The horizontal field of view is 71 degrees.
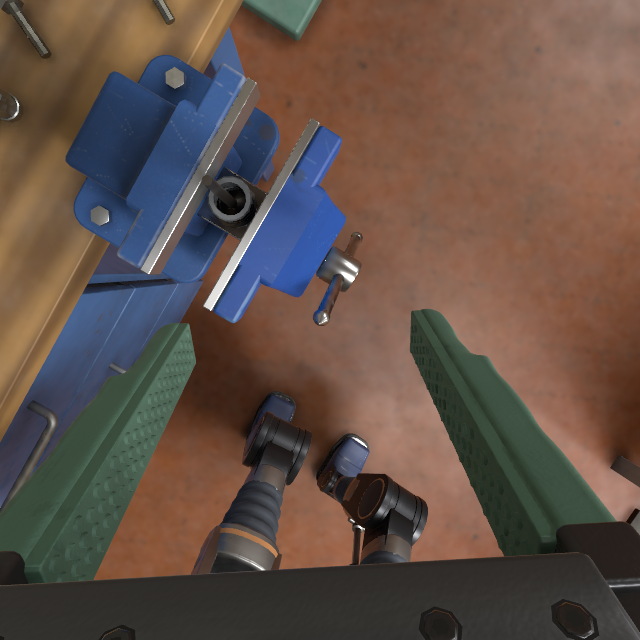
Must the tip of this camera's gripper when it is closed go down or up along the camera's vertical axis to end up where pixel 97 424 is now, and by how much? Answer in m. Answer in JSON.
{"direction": "down", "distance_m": 0.019}

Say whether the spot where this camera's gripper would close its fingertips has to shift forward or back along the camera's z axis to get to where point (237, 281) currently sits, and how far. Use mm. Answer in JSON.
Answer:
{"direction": "forward", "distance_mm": 131}

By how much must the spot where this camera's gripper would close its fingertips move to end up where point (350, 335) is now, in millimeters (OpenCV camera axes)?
(97, 39, 1155)

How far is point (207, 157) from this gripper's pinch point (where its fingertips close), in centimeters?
17.8

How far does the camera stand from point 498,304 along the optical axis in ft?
4.35

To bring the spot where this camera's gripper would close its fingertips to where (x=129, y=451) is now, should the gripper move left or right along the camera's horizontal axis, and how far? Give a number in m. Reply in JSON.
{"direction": "left", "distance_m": 0.039}

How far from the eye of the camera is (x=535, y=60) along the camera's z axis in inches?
49.29

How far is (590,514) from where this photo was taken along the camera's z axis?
0.08 meters

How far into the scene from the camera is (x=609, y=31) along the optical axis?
4.099ft

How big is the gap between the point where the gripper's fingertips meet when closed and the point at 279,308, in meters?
1.15

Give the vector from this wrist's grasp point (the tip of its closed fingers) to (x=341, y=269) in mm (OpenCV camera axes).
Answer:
(24, -47, 196)

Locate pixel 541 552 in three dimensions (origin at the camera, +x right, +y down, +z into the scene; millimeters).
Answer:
(37, 38, 74)

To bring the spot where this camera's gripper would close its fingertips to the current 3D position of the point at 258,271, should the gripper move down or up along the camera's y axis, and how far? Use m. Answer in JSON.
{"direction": "up", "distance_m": 0.039}

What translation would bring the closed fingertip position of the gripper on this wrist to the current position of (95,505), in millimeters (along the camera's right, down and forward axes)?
(-39, 31, -77)

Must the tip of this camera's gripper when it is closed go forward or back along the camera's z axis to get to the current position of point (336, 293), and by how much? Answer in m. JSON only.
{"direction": "forward", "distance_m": 0.174}

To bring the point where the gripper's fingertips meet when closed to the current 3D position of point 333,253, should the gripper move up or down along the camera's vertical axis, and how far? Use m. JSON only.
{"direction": "up", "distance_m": 0.060}

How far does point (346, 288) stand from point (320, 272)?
25 mm

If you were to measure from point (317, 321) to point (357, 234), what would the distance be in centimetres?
15.4

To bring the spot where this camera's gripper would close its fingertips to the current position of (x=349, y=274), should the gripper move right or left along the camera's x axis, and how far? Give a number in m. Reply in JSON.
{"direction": "right", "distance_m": 0.031}

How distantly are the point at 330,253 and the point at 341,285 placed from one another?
2.9 centimetres
